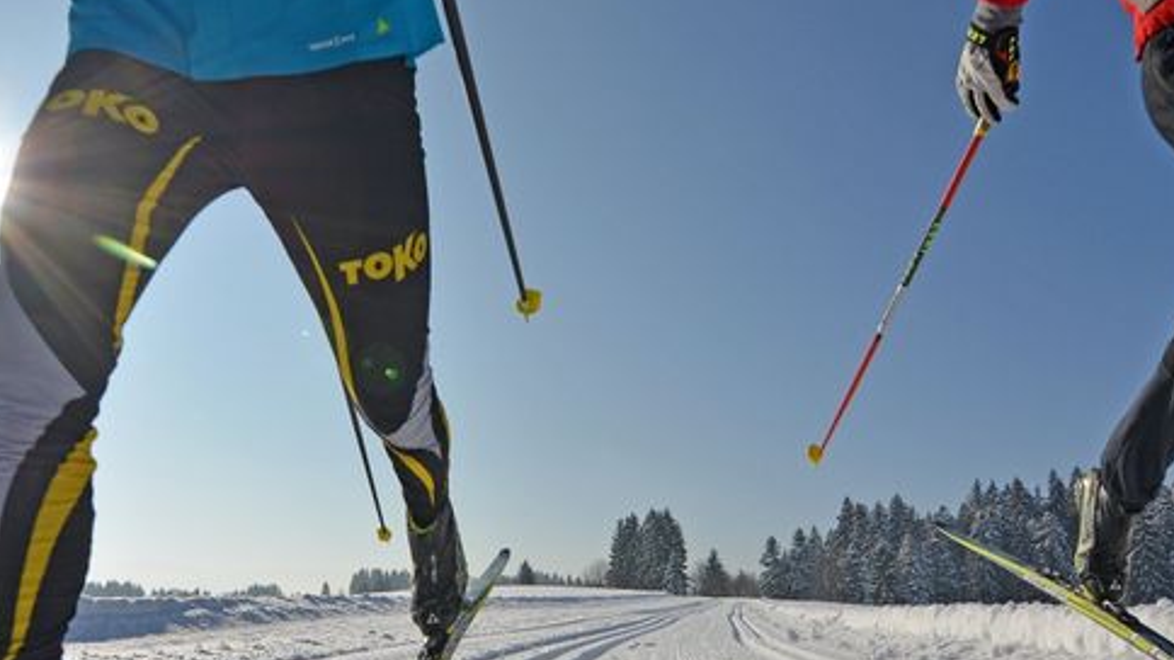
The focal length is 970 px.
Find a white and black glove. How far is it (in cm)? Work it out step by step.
Pixel: (990, 64)
Edge pixels: (983, 120), (998, 8)
Span in pixels = sqrt((998 - 983)**2 + (120 - 8)**2) = 113 px
Actual span ~ 17.2 cm
Distance = focal length * actual span / span in pixels = 970 * 17.2 / 113 = 147.6 cm
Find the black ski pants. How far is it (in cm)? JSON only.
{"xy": [93, 285], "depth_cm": 100.6}
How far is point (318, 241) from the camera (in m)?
1.22
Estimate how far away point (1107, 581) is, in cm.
162.1
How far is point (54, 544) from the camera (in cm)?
96.1
